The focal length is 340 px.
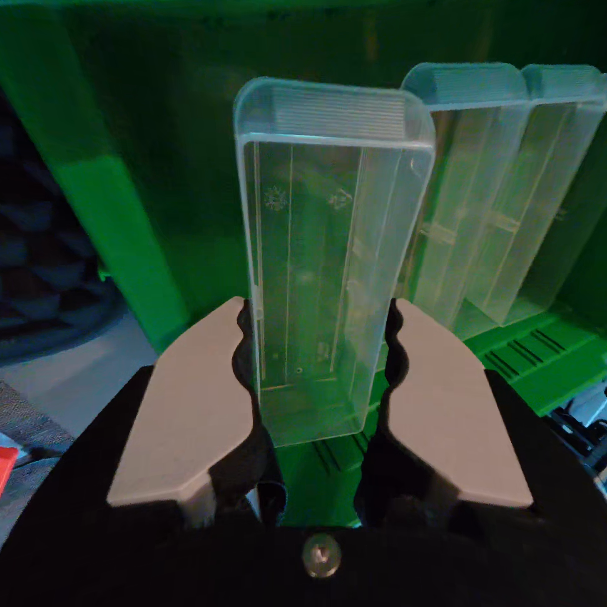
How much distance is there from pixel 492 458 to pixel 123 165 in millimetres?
111

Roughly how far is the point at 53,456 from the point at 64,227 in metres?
1.284

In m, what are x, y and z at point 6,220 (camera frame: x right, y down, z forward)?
(-0.091, -0.025, 0.111)

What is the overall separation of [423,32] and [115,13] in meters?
0.119

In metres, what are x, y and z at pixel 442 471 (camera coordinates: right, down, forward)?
(0.028, 0.033, 0.062)

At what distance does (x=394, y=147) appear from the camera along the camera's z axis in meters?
0.092

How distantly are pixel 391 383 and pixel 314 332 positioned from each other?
4.8cm

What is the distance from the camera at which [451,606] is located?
0.041 m

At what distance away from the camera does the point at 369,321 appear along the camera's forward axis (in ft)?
0.438

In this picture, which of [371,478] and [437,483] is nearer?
[437,483]

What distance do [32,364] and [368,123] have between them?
172 millimetres

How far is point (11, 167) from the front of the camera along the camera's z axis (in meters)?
0.105

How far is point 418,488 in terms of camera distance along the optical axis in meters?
0.064

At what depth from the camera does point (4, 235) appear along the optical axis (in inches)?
4.45

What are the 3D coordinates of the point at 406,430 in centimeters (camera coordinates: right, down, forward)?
(2.3, 2.8, 7.1)

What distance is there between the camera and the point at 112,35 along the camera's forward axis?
0.366 feet

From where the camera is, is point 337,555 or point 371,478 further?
point 371,478

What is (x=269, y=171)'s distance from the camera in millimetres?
106

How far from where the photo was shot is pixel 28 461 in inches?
40.98

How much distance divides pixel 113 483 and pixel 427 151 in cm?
10.8
